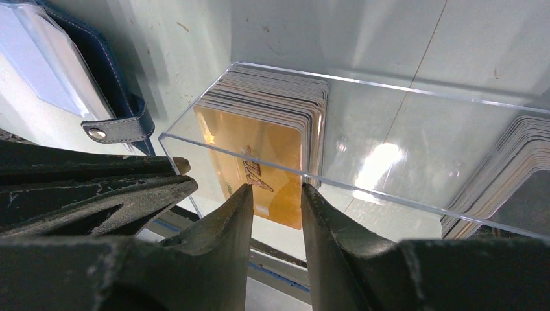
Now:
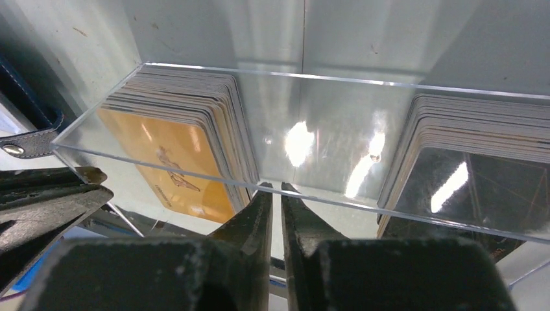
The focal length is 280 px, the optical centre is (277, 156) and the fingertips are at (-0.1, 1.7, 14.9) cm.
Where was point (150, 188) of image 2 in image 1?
[219, 184]
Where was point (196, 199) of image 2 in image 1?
[265, 199]
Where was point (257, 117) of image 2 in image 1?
[337, 123]
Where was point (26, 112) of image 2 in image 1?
[109, 98]
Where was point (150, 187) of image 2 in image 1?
[220, 184]
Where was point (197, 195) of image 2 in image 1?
[268, 195]
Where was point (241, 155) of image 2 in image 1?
[318, 159]
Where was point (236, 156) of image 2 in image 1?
[316, 160]
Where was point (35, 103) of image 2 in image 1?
[123, 91]
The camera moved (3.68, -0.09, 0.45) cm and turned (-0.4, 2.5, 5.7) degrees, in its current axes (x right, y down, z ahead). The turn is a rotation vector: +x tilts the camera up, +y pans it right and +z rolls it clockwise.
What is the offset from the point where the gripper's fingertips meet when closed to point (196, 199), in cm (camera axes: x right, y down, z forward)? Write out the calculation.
Same point in image 1: (265, 199)
Lens distortion: small
Corrected for the turn = (265, 199) rotated by (0.4, -2.5, -5.7) degrees = (257, 199)
Disparity in x = 257 - 196 = 61 px
Pixels from centre = 257 - 277 = -20 px
Depth = (focal length × move right - pixels from centre × move ahead) / disparity = (280 × 3.68 - (-20) × 0.45) / 61 = (1030.4 - (-9)) / 61 = 1039.4 / 61 = 17.0 cm
Right of the camera = (x - centre x) × depth / focal length = (196 - 277) × 17.0 / 280 = -4.9 cm
Down from the camera = (y - centre y) × depth / focal length = (199 - 156) × 17.0 / 280 = 2.6 cm
From the fingertips = (right, down, depth) - fingertips = (-4.9, 2.6, 17.0) - (-0.1, 1.7, 14.9) = (-4.8, 0.9, 2.1) cm
Would closing now pinch that exact spot? no
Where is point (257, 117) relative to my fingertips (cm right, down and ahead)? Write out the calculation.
Same point in image 1: (337, 123)
Lens distortion: small
Corrected for the turn = (337, 123) rotated by (0.4, -2.5, -5.7) degrees = (321, 116)
Disparity in x = 321 - 257 = 64 px
Pixels from centre = 321 - 277 = 44 px
Depth = (focal length × move right - pixels from centre × move ahead) / disparity = (280 × 3.68 - 44 × 0.45) / 64 = (1030.4 - 19.8) / 64 = 1010.6 / 64 = 15.8 cm
Right of the camera = (x - centre x) × depth / focal length = (257 - 277) × 15.8 / 280 = -1.1 cm
Down from the camera = (y - centre y) × depth / focal length = (117 - 156) × 15.8 / 280 = -2.2 cm
From the fingertips = (right, down, depth) - fingertips = (-1.1, -2.2, 15.8) - (-0.1, 1.7, 14.9) = (-1.0, -3.9, 0.9) cm
Would closing now pinch that exact spot? no
